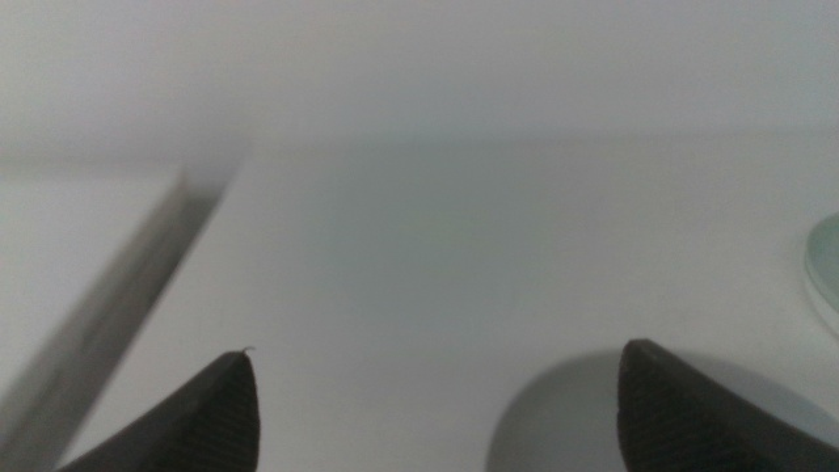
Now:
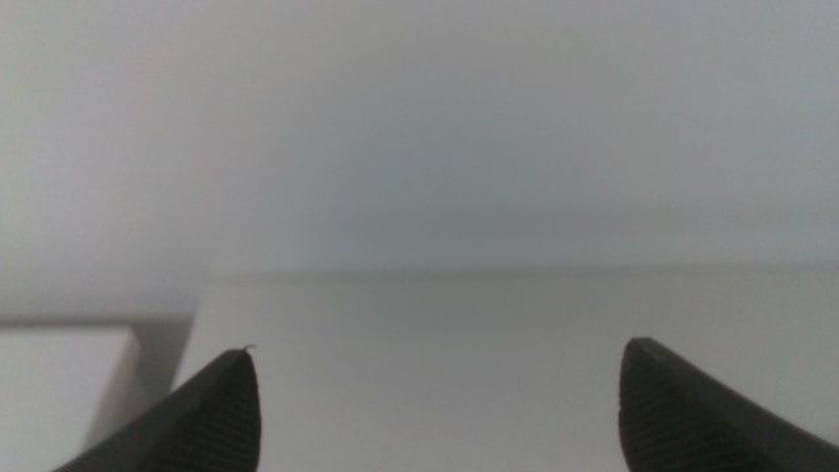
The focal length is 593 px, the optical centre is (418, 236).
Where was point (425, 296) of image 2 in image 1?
[448, 161]
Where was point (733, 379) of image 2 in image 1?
[745, 199]
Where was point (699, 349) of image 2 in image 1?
[711, 183]
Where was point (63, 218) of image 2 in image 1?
[125, 85]
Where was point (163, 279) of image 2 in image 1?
[208, 156]
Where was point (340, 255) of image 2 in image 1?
[369, 126]
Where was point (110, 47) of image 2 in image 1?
out of view
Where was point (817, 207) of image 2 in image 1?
[815, 66]
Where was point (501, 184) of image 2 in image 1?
[516, 43]
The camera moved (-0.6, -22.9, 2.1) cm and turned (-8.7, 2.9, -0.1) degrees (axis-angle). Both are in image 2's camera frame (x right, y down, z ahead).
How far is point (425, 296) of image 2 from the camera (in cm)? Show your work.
Same point in image 1: (448, 161)
Lens distortion: small
Corrected for the turn = (448, 161) rotated by (8.7, -2.9, 0.1) degrees = (419, 67)
Disparity in y = 67 − 296 = -229 px
Pixels from centre = 67 − 236 = -169 px
Depth = (focal length × move down − pixels from centre × move ahead) ÷ disparity = (593 × (-22.9) − (-169) × 2.1) ÷ (-229) = (-13579.7 − (-354.9)) ÷ (-229) = -13224.8 ÷ (-229) = 57.8 cm
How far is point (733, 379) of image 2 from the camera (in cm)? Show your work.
Same point in image 1: (745, 199)
Lens distortion: small
Corrected for the turn = (745, 199) rotated by (8.7, -2.9, 0.1) degrees = (713, 110)
Disparity in y = 110 − 379 = -269 px
Pixels from centre = 110 − 236 = -126 px
Depth = (focal length × move down − pixels from centre × move ahead) ÷ disparity = (593 × (-22.9) − (-126) × 2.1) ÷ (-269) = (-13579.7 − (-264.6)) ÷ (-269) = -13315.1 ÷ (-269) = 49.5 cm
